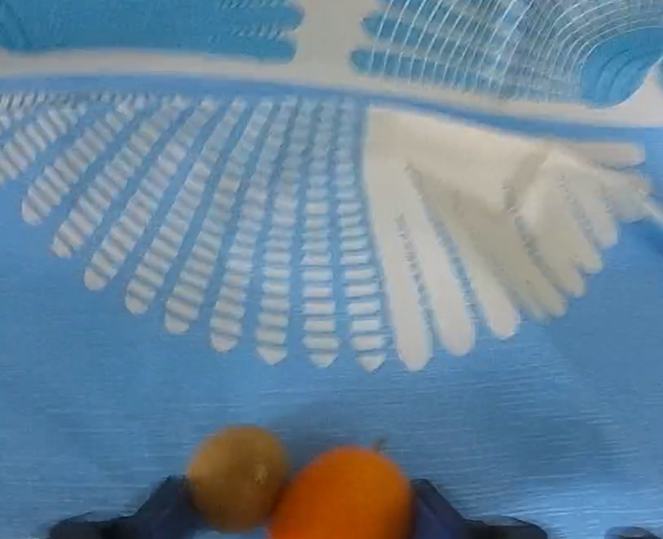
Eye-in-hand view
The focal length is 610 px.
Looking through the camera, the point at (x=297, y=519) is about 0.13 m away.
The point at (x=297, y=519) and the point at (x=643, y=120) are 0.22 m apart.
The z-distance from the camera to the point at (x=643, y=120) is 0.24 m.
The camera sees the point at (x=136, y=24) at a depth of 0.21 m.
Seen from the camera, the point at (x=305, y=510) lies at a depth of 0.14 m.
